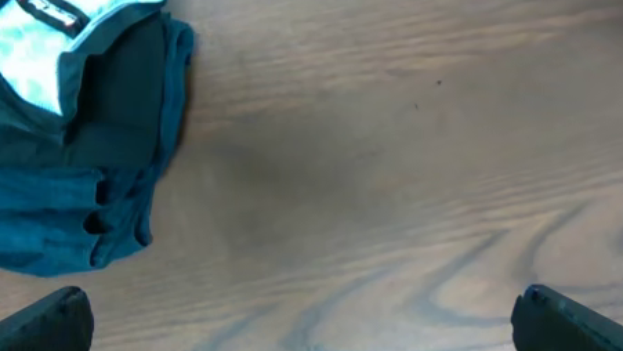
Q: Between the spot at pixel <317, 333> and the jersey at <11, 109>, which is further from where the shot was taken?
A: the spot at pixel <317, 333>
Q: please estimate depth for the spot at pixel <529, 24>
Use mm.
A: 489 mm
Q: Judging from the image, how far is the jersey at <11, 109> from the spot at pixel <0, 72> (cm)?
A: 3.0 cm
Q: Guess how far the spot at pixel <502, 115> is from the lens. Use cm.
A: 45.2 cm
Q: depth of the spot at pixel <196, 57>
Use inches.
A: 18.9 in
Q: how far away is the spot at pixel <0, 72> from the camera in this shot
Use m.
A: 0.323 m
